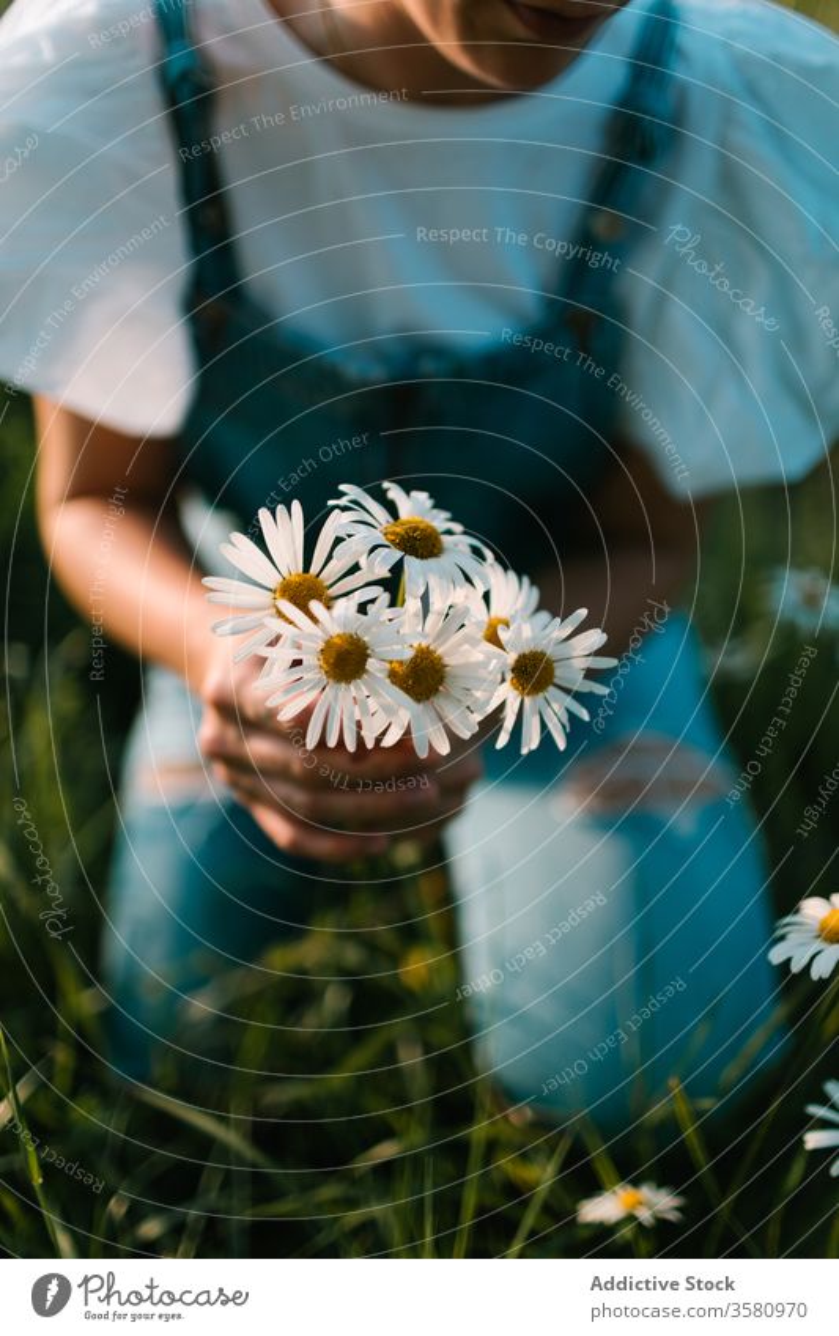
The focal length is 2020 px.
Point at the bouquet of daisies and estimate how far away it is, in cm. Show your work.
Location: (403, 638)
Opposite edges: (208, 578), (602, 691)
Apparent size = √((602 − 208)² + (691 − 578)²) = 410 px
Real size ≈ 13.1 cm
Distance = focal length × real size / apparent size = 2020 × 13.1 / 410 = 64.5 cm
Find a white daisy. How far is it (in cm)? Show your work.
Location: (282, 576)
Opposite edges: (213, 627), (339, 527)
Apparent size = √((339 − 213)² + (627 − 527)²) = 161 px
Real size ≈ 5.1 cm
Distance = focal length × real size / apparent size = 2020 × 5.1 / 161 = 64.0 cm
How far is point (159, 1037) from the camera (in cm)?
84.5
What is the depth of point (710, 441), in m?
0.78
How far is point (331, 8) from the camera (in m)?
0.72
